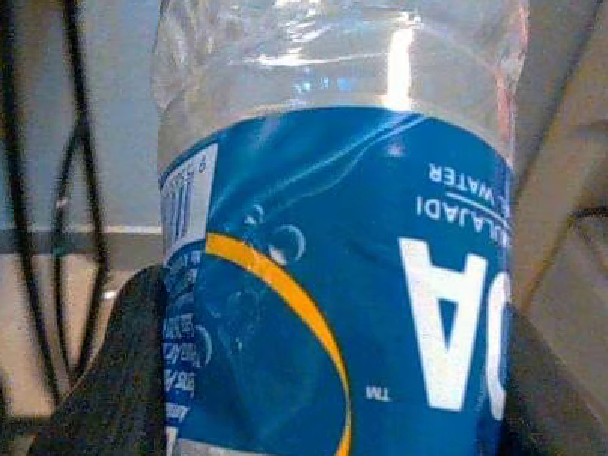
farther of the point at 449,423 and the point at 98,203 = point at 98,203
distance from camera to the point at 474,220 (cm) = 7
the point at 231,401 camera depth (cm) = 6
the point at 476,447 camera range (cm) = 6
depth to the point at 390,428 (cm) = 6
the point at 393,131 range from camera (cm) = 7
